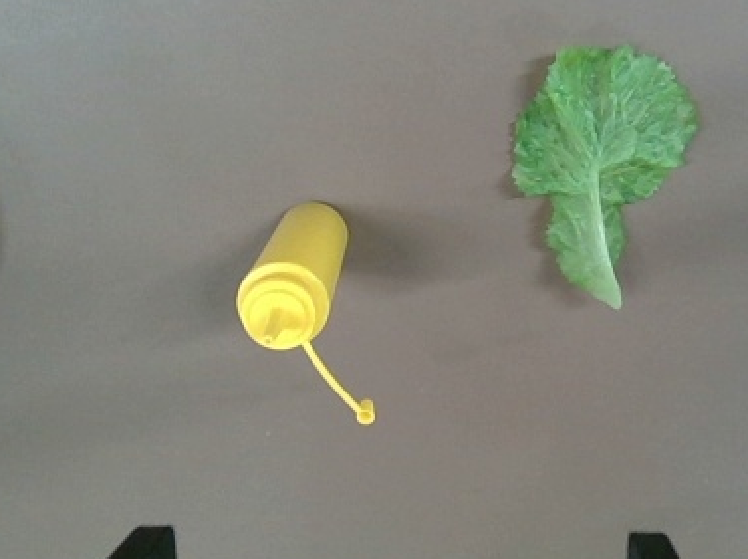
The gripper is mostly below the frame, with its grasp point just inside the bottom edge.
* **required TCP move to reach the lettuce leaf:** Right by 10.9 cm, up by 11.3 cm, forward by 34.5 cm
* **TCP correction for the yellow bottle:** Left by 7.3 cm, up by 2.6 cm
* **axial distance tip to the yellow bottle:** 22.7 cm
